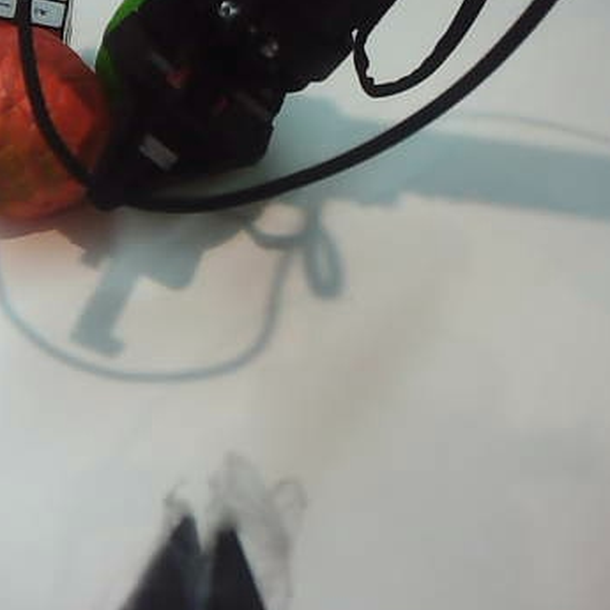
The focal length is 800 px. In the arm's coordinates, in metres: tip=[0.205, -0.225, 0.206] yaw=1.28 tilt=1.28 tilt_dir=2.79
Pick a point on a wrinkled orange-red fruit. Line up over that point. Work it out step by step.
Wrinkled orange-red fruit: at (13, 124)
Where the gripper would land: below the picture
Error right in the picture ≈ -0.070 m
Error up in the picture ≈ 0.190 m
Picture right, in the arm's axes = (cos(yaw), sin(yaw)) = (cos(1.28), sin(1.28)) = (0.287, 0.958)
Picture up, in the arm's axes = (-sin(yaw), cos(yaw)) = (-0.958, 0.287)
Move = error right × picture right + error up × picture up = -0.070 × (0.287, 0.958) + 0.190 × (-0.958, 0.287) = (-0.202, -0.013) m
Target = tip + move = (0.205, -0.225) + (-0.202, -0.013) = (0.003, -0.238) m
Length of the move = √((-0.202)² + (-0.013)²) = 0.202 m
Lined up to begin with (within 0.02 m)? 0.202 ≥ 0.02, so no
